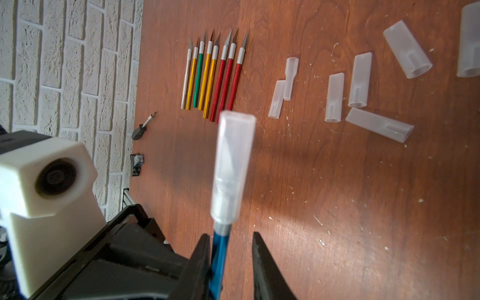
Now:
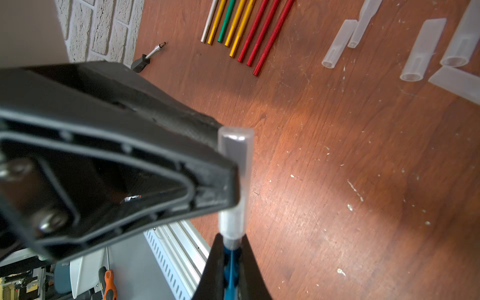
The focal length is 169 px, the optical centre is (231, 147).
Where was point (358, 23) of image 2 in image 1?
[286, 82]
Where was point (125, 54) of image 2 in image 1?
[127, 125]
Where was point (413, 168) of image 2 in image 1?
[359, 197]
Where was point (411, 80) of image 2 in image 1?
[334, 121]
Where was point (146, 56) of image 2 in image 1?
[143, 125]
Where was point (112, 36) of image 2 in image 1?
[114, 114]
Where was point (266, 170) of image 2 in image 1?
[249, 214]
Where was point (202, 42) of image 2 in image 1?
[182, 108]
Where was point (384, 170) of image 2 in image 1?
[338, 202]
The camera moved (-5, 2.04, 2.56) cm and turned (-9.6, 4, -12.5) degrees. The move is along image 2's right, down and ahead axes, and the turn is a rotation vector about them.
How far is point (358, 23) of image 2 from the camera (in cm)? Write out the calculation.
Match in image 1: (286, 82)
Lens distortion: small, but non-square pixels can throw off triangulation
Depth ≈ 15.3 cm
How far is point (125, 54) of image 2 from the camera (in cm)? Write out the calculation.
Match in image 1: (127, 125)
Lens distortion: small, but non-square pixels can throw off triangulation
Depth ≈ 56.4 cm
